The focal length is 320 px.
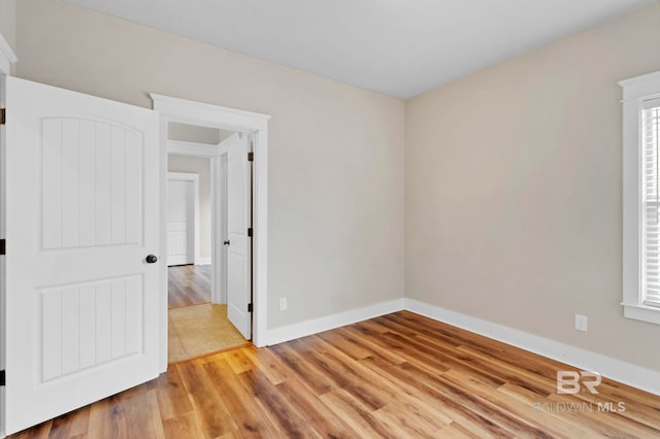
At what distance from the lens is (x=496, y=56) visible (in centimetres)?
307

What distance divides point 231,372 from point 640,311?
10.3 ft

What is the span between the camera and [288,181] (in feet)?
10.9

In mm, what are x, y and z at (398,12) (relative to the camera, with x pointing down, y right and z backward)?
(-1542, 511, -2396)

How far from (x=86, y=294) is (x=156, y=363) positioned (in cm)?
75

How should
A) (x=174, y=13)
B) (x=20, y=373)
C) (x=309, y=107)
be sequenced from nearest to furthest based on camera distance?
(x=20, y=373) < (x=174, y=13) < (x=309, y=107)

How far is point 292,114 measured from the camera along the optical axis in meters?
3.33

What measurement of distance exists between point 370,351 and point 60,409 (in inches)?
90.8

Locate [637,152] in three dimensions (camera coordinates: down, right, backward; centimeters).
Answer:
(-50, 226, -236)

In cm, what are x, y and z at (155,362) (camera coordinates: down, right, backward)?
(109, -134, -246)

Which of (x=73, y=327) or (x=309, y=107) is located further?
(x=309, y=107)

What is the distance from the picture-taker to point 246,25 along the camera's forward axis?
2559 millimetres

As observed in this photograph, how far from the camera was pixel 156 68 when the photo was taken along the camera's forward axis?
2.60 meters

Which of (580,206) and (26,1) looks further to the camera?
(580,206)

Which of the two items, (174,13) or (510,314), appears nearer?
(174,13)

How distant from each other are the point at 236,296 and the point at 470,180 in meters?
2.89

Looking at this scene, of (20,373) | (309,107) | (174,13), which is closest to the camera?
(20,373)

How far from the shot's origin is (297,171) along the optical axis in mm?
3375

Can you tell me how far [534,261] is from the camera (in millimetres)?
2980

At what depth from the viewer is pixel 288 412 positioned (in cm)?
210

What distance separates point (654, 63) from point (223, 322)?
15.0 ft

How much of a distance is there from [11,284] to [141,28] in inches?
80.3

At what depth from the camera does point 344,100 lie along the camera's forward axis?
3729 mm
